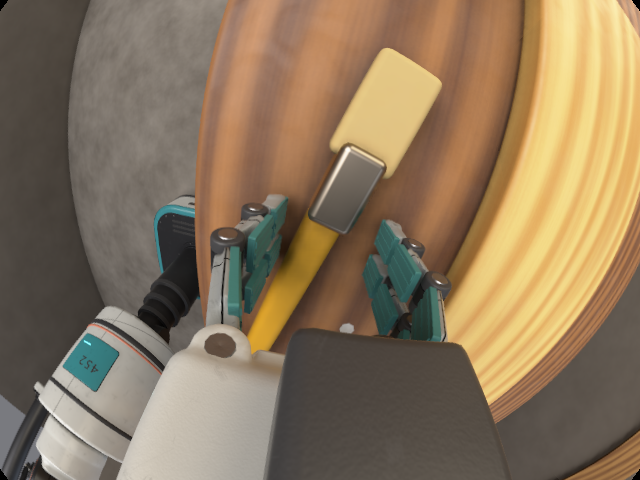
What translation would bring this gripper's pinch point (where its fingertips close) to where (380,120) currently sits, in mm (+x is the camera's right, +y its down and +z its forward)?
(27, -70, -39)

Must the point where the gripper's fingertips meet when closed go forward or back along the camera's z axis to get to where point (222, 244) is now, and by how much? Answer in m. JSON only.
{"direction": "back", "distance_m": 0.063}

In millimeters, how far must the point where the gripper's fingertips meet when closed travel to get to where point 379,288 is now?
40

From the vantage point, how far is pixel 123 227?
1.069 metres

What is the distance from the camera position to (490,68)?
10.5cm

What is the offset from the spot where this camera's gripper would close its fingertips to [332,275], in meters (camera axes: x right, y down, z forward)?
(0.005, 0.021, 0.039)

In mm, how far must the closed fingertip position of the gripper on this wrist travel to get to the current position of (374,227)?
42

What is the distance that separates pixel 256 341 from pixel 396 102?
0.219 metres

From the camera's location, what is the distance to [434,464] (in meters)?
0.016

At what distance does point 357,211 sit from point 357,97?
0.205ft

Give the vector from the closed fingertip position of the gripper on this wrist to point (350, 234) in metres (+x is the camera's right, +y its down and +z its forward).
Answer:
(0.017, -0.011, 0.021)

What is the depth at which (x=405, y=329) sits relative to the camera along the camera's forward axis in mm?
108

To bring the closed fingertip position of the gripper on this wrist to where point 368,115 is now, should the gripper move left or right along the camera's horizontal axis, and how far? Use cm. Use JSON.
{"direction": "right", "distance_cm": 2.0}

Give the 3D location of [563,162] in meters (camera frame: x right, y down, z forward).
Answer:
(0.181, -0.058, 0.102)

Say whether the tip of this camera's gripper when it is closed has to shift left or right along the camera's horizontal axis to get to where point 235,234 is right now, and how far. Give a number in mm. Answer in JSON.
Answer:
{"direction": "left", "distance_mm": 40}

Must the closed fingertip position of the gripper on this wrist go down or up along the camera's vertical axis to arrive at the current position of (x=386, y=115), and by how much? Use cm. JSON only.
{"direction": "up", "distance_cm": 7.2}

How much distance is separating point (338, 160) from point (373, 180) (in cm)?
2.1

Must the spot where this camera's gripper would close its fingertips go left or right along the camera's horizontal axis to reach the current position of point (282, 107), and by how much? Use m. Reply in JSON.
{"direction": "left", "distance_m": 0.029}

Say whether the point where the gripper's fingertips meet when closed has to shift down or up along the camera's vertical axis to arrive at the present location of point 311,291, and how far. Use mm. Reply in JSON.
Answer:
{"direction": "down", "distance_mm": 36}

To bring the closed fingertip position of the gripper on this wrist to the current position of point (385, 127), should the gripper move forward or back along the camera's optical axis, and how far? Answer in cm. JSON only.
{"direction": "back", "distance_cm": 3.7}
